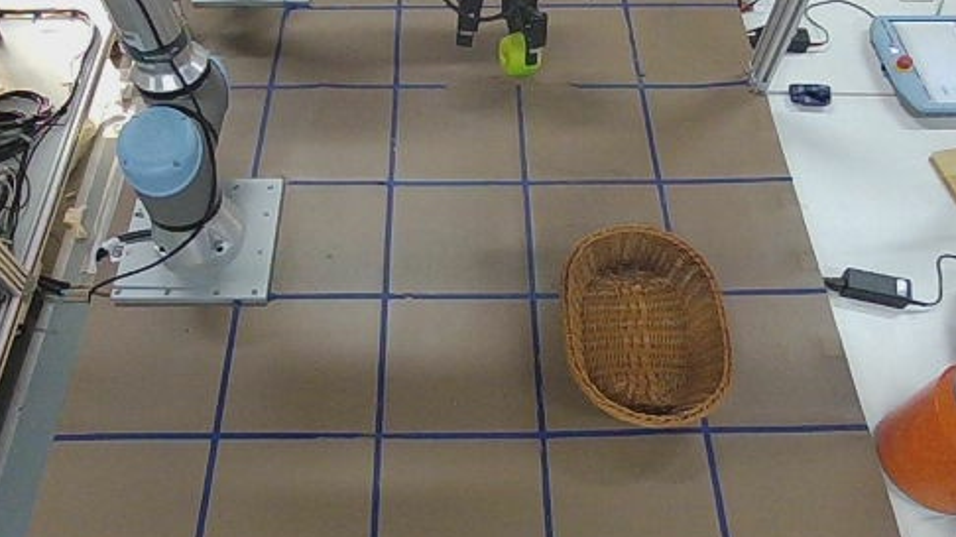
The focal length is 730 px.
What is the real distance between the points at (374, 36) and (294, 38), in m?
0.167
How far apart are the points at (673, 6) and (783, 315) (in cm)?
77.1
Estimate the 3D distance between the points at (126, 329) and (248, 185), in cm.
32.6
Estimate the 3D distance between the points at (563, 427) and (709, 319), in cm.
27.5
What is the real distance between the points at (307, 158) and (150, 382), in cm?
49.3
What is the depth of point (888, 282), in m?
1.260
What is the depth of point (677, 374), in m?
1.094
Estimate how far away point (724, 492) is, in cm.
101.9
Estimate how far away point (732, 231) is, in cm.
124.3
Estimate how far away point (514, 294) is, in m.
1.187
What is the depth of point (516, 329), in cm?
114.8
